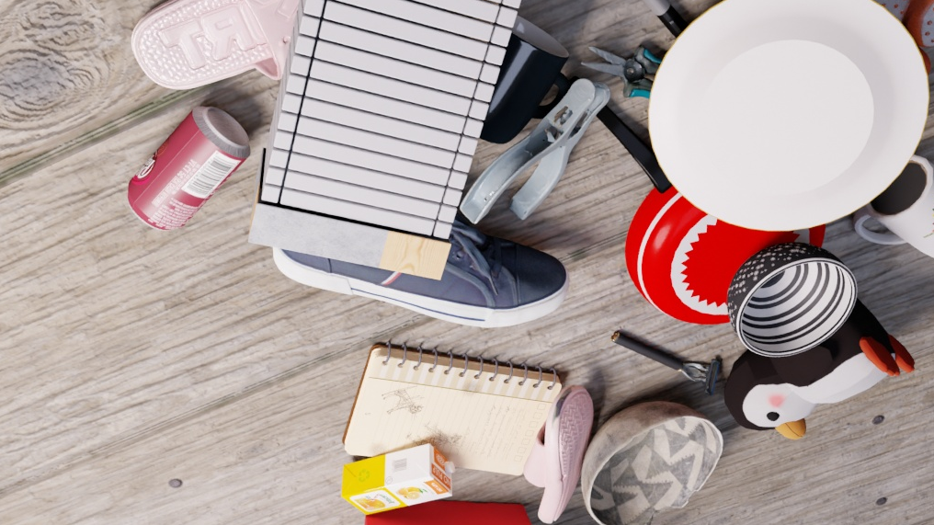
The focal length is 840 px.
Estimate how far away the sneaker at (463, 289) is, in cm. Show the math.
Opposite edges: (275, 249), (542, 317)
Actual size parallel to the image plane ~ 26.3 cm
Apparent size = sqrt((542 - 275)**2 + (317 - 249)**2) = 276 px
Distance = focal length * actual size / apparent size = 840 * 26.3 / 276 = 80.0 cm
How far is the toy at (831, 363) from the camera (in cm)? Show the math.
Opposite edges: (734, 419), (885, 329)
Actual size parallel to the image plane ~ 19.7 cm
Apparent size = sqrt((885 - 734)**2 + (419 - 329)**2) = 176 px
Distance = focal length * actual size / apparent size = 840 * 19.7 / 176 = 94.0 cm
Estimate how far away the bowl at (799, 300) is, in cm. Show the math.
Opposite edges: (726, 300), (857, 300)
Actual size parallel to the image plane ~ 12.9 cm
Apparent size = 857 - 726 = 131 px
Distance = focal length * actual size / apparent size = 840 * 12.9 / 131 = 82.7 cm
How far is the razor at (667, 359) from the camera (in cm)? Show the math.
Opposite edges: (615, 330), (716, 386)
Actual size parallel to the image plane ~ 13.3 cm
Apparent size = sqrt((716 - 615)**2 + (386 - 330)**2) = 115 px
Distance = focal length * actual size / apparent size = 840 * 13.3 / 115 = 97.1 cm
